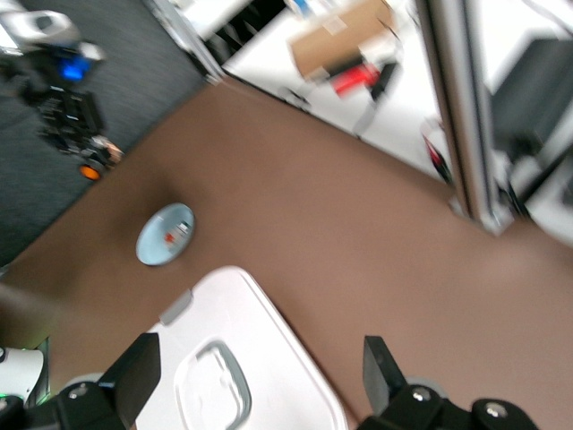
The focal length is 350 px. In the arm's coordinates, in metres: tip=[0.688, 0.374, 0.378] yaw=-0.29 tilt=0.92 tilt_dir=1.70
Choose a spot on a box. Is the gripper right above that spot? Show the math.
Box: at (286, 354)
Spot straight below the gripper: below the image
Error right in the image ~ -0.110 m
Error up in the image ~ 0.078 m
Image right, in the arm's axes = (cos(yaw), sin(yaw)) = (cos(-0.29), sin(-0.29)) = (0.958, -0.286)
Image up, in the arm's axes = (-sin(yaw), cos(yaw)) = (0.286, 0.958)
Move = error right * image right + error up * image up = -0.110 * (0.958, -0.286) + 0.078 * (0.286, 0.958) = (-0.083, 0.106) m
New position = tip + move = (0.688, 0.374) + (-0.083, 0.106) = (0.605, 0.480) m
Length of the move = sqrt((-0.083)**2 + 0.106**2) = 0.135 m
Lined up (within 0.02 m)? 0.135 >= 0.02, so no
